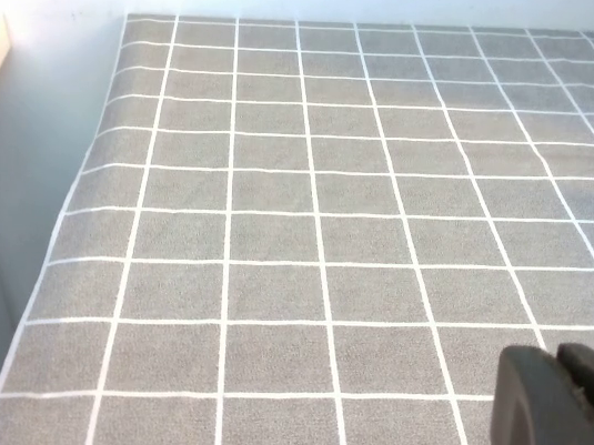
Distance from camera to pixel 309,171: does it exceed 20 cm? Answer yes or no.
yes

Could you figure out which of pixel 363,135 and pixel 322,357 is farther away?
pixel 363,135

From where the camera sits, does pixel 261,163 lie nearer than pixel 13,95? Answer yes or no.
yes

